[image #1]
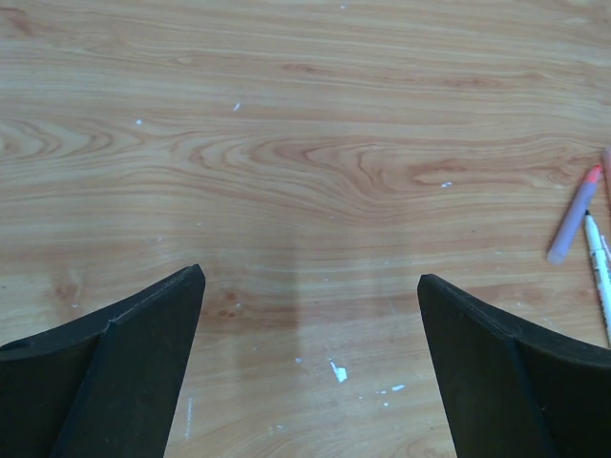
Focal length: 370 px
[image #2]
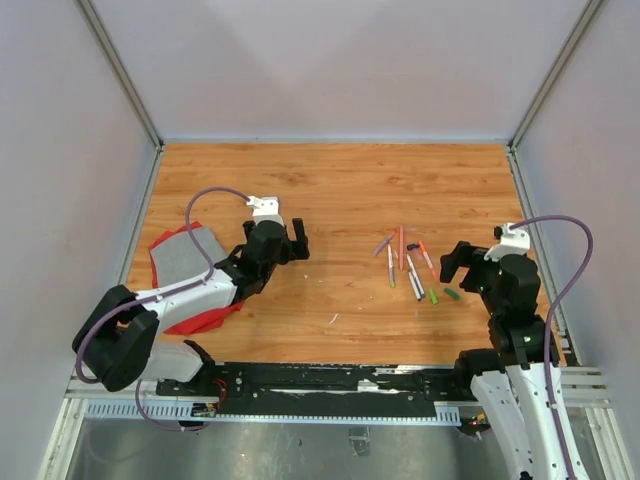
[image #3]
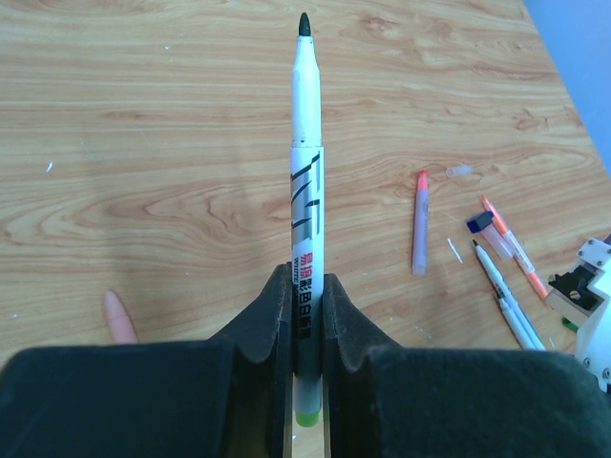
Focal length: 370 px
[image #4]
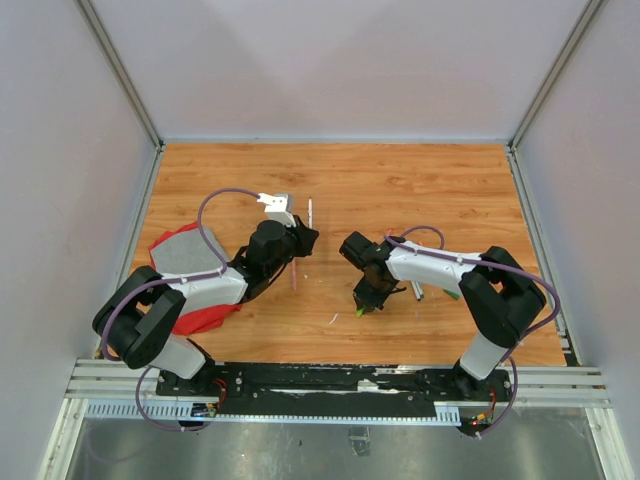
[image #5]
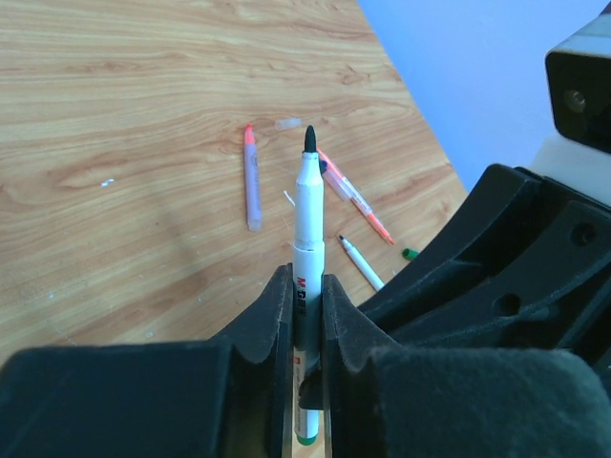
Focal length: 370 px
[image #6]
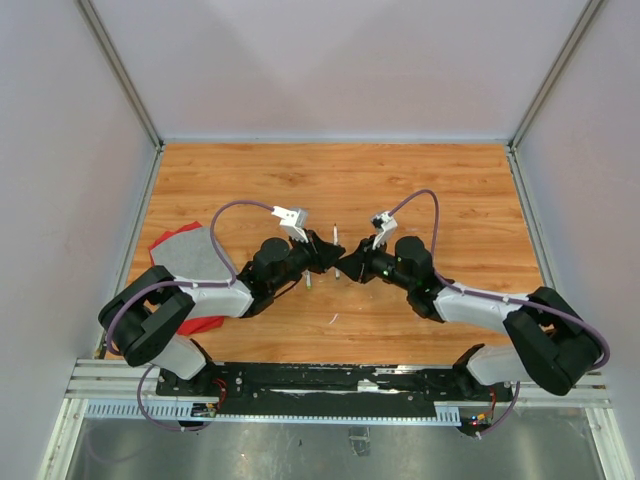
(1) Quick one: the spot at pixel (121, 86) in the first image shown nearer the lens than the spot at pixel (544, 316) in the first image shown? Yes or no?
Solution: yes
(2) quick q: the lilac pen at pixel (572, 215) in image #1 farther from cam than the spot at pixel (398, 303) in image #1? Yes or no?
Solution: yes
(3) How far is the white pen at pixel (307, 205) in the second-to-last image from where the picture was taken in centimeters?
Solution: 10.7 cm
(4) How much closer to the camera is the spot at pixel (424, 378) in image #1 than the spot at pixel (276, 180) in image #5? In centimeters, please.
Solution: 9.3 cm
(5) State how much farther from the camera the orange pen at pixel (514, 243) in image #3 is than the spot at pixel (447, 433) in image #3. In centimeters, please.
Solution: 34.9 cm
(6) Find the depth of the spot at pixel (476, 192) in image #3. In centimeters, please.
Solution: 39.0 cm
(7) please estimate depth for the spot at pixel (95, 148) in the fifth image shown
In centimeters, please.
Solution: 24.7 cm
